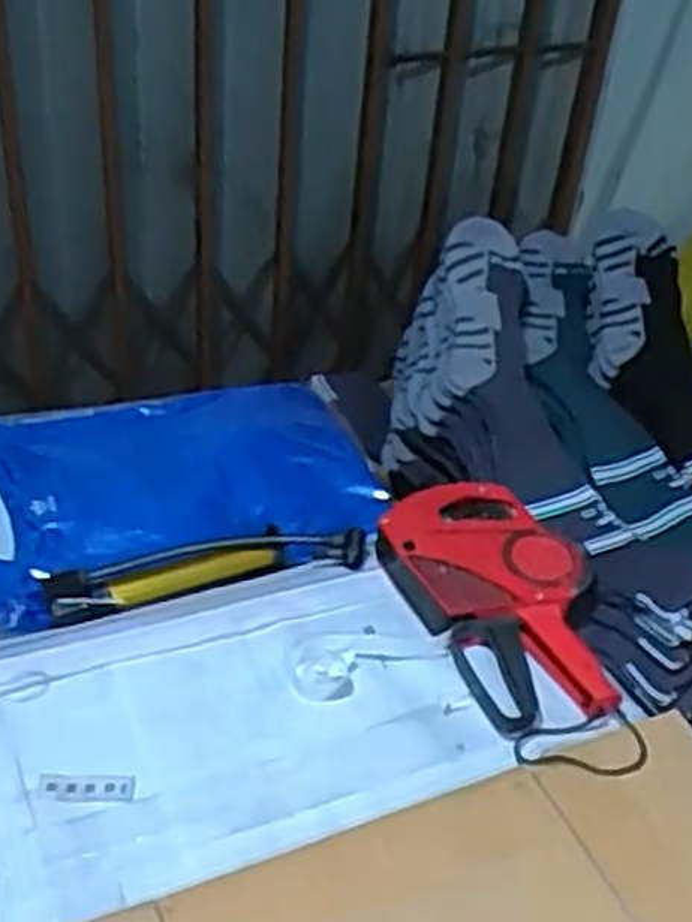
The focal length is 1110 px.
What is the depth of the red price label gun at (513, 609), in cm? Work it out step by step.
Edge pixels: (431, 488), (595, 720)
True span ≈ 21.7 cm
Apparent span = √((595 - 431)² + (720 - 488)²) = 284 px
Distance from the camera = focal length · true span / apparent span = 1110 · 21.7 / 284 = 84.8 cm
